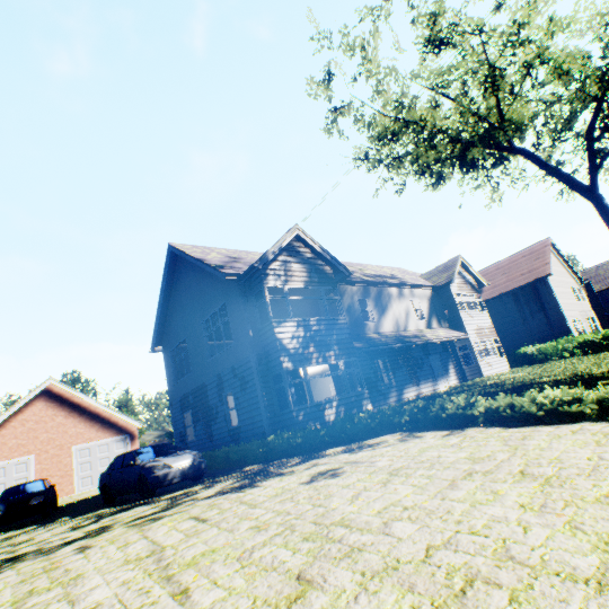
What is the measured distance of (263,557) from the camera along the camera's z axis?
417cm

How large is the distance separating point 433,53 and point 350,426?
51.4ft

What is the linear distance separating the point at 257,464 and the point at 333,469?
6.02 m

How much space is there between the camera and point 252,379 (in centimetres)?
1454

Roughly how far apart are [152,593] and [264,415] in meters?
10.0

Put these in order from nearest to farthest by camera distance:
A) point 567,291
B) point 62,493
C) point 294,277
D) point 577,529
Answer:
point 577,529
point 294,277
point 62,493
point 567,291

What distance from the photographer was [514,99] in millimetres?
15096

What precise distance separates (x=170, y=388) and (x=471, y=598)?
2138cm

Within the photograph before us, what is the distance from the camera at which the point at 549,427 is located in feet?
23.7

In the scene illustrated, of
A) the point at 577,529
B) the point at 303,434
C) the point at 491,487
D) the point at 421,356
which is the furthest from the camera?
the point at 421,356

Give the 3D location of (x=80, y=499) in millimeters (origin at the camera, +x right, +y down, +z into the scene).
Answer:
(-13196, 11554, 22068)

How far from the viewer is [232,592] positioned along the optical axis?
3.55 m

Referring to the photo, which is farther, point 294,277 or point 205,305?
point 205,305

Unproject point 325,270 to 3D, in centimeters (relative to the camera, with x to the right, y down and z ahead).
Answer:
(104, -164, 1738)

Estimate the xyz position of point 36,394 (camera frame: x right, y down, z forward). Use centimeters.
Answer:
(-1769, 598, 2499)

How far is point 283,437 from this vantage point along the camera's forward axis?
41.9 feet

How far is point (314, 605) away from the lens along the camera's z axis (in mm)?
3043

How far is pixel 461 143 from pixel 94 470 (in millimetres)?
30261

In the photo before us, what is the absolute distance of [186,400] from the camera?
65.3ft

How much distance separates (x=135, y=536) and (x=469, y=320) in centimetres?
2314

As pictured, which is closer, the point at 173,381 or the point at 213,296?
the point at 213,296

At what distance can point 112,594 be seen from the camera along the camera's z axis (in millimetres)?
4094

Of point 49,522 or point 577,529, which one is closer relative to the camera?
point 577,529
